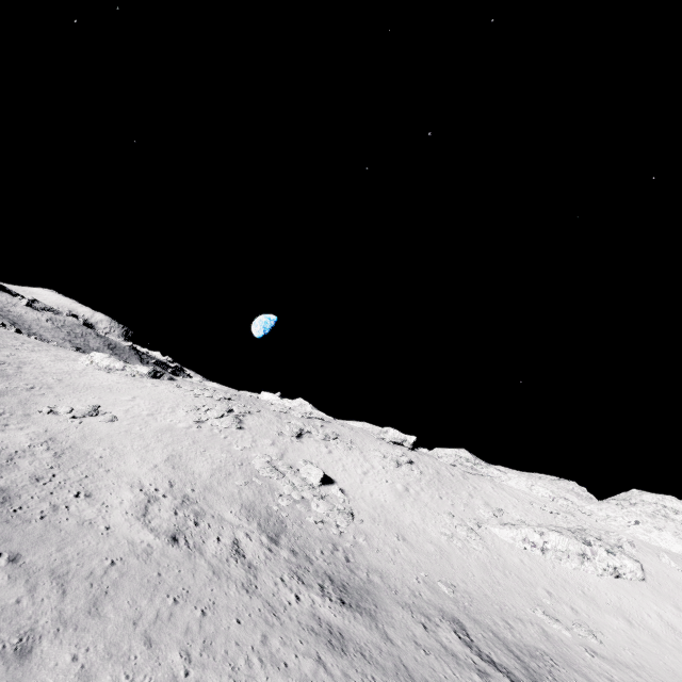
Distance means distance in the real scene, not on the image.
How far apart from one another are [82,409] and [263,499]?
19147mm

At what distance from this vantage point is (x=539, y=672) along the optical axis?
1708 cm

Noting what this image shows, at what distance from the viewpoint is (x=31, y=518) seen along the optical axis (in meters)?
14.8

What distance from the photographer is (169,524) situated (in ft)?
60.4

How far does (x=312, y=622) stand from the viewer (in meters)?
14.6

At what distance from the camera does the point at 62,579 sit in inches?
476

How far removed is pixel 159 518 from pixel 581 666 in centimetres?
2473

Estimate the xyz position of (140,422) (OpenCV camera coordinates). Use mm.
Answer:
(-19052, 7732, 32344)

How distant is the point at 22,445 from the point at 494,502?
42.8m

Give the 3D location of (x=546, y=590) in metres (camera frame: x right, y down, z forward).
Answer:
(15.52, 18.90, 25.80)

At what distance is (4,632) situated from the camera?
9570 millimetres

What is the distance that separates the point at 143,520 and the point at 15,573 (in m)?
6.49

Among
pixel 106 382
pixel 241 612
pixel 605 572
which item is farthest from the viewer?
pixel 106 382

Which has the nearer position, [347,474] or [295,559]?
[295,559]

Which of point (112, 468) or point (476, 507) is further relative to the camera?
point (476, 507)

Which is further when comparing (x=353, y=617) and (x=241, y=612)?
(x=353, y=617)

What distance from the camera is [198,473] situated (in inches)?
1042

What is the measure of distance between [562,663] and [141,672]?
21.4 m

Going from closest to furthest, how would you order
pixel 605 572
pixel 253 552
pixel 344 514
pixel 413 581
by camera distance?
pixel 253 552, pixel 413 581, pixel 344 514, pixel 605 572

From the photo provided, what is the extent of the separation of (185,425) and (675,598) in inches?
1769

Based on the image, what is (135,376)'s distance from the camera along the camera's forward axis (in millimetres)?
49750

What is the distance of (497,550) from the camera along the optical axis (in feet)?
96.7

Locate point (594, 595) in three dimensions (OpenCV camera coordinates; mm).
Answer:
(19610, 19693, 26422)
